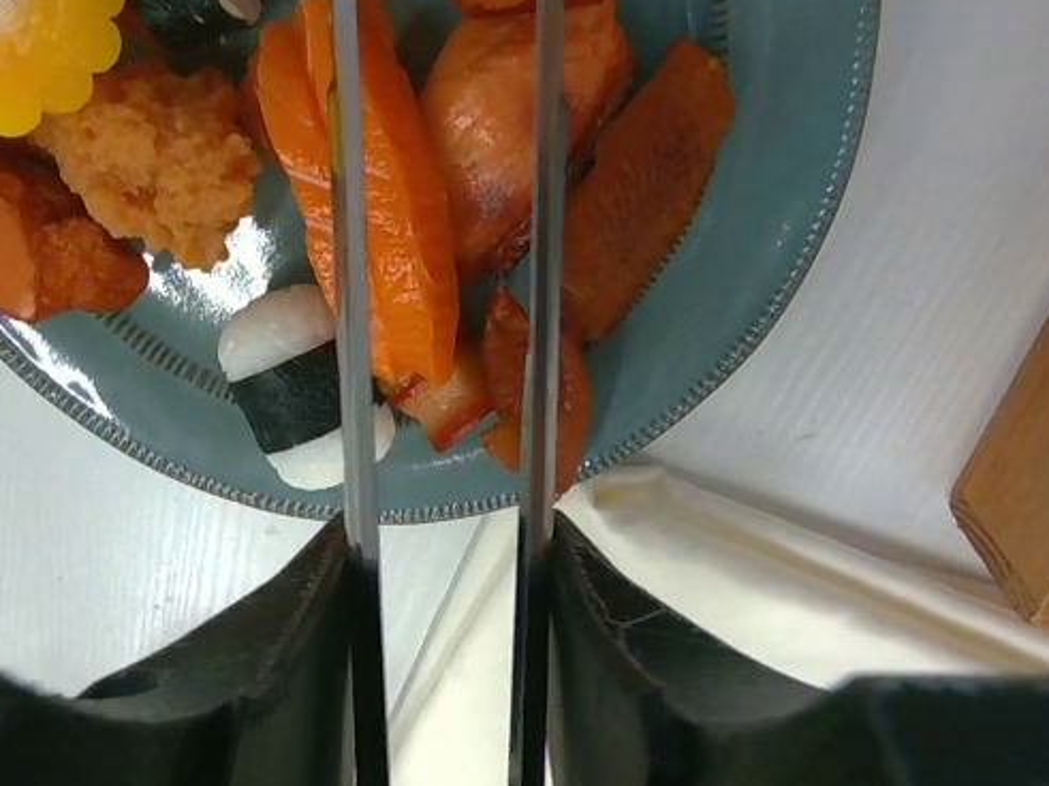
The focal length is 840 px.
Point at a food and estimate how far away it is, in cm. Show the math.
Pixel: (159, 161)
Endpoints: (94, 219), (235, 112)
Span in pixels = sqrt((235 - 94)**2 + (219 - 112)**2) = 177 px
Actual span ~ 3.6 cm
Depth = focal length * actual span / span in pixels = 840 * 3.6 / 177 = 17.1 cm
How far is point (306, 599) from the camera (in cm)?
9.8
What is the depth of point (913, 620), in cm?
23.3
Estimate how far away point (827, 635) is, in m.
0.232
